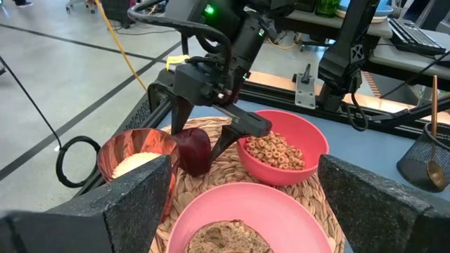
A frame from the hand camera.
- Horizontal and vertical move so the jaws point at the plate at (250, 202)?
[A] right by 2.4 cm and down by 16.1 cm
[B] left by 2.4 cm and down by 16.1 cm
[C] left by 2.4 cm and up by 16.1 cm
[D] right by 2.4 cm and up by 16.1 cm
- A
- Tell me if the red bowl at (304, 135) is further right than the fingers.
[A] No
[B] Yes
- B
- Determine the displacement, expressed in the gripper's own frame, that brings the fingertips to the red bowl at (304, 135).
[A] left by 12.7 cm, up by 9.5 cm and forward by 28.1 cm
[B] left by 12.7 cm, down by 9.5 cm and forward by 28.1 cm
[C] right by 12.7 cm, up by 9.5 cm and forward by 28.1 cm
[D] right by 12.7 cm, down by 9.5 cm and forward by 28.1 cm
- D
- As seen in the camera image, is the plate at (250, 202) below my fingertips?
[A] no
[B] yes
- B
